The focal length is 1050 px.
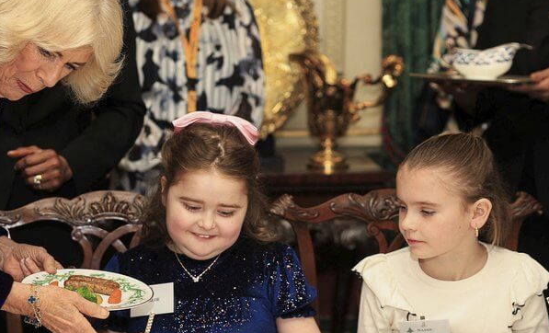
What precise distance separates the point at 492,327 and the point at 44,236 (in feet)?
3.85

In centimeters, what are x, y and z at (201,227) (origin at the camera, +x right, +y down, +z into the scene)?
(-17, 14, 246)

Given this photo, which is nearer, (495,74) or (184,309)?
(184,309)

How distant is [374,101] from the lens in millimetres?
4514

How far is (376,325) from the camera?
248cm

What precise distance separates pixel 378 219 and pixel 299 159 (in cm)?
171

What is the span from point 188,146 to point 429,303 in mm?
686

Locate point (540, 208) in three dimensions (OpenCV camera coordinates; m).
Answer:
(0.69, 0.11, 2.76)

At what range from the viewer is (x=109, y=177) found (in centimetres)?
358

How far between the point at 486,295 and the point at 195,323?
69 cm

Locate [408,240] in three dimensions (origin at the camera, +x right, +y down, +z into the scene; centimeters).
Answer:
(31, 17, 246)

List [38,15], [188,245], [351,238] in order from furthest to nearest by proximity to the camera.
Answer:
[351,238] > [188,245] > [38,15]

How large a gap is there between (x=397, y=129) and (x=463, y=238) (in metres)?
2.04

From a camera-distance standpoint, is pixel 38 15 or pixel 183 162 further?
pixel 183 162

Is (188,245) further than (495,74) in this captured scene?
No

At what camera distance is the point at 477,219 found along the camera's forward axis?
2547mm

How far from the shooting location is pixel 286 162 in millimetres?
4334

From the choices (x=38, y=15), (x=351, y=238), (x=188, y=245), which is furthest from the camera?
(x=351, y=238)

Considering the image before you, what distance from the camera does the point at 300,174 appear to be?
402 cm

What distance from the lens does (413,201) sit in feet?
8.21

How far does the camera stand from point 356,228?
436 centimetres

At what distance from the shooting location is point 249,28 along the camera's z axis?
147 inches

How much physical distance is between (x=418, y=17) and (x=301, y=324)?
2.32 m
